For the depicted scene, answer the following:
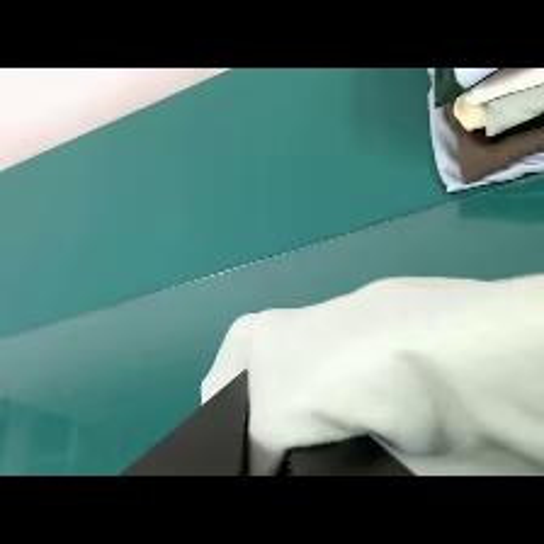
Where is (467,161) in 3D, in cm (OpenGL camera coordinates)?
(22.4, 13.6, -54.1)

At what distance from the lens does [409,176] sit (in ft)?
1.95

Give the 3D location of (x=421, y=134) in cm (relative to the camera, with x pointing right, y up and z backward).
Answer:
(20.2, 18.3, -60.8)

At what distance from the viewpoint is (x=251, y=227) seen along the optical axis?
26.06 inches

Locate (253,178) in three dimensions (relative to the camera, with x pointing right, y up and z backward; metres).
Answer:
(0.022, 0.154, -0.691)

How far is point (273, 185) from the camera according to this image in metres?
0.67

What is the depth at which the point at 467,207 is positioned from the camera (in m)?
0.55

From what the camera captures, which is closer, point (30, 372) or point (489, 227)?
point (489, 227)

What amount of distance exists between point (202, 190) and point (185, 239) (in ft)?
0.24

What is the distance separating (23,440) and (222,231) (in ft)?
1.17

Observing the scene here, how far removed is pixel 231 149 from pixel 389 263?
11.08 inches

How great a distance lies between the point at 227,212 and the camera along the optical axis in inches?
27.15

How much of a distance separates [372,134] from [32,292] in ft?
1.66

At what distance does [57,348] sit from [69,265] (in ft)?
0.41

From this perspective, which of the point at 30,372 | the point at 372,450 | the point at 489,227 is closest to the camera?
the point at 372,450

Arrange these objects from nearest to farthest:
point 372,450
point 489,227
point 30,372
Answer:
point 372,450
point 489,227
point 30,372

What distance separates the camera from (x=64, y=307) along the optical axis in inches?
29.79

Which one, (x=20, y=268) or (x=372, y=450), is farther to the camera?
(x=20, y=268)

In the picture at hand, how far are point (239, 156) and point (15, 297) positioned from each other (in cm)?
38.2

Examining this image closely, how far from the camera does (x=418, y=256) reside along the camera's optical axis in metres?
0.55

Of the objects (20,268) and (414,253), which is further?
(20,268)

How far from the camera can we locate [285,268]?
2.030 ft

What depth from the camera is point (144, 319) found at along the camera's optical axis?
0.68 metres
